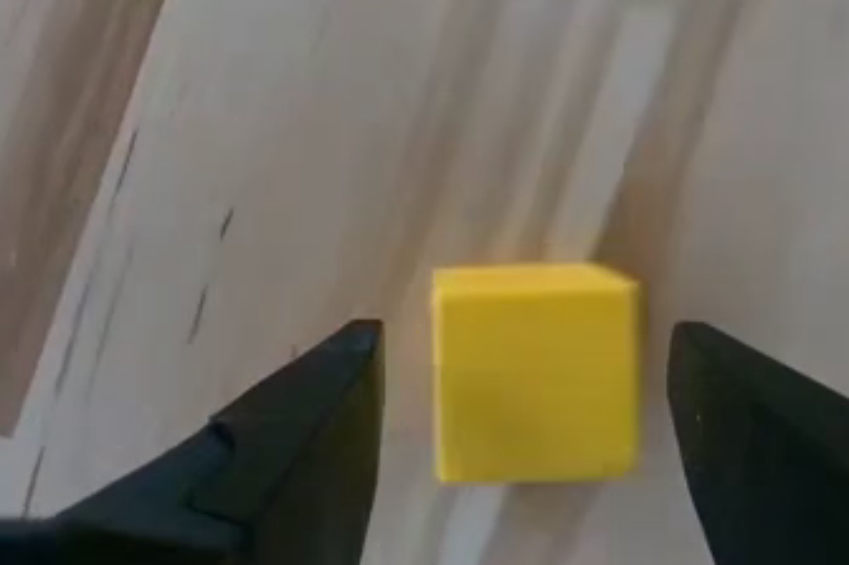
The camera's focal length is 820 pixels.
Query: Give the along-axis distance from the fingertip plane to the yellow cube seen at 533,373. (in metres)
Result: 0.013 meters
Query: From the wrist cam's point of view, where is the yellow cube seen at 533,373 relative to the gripper's aim, horizontally and vertically (metres)?
Result: 0.000 meters left, 0.009 meters down
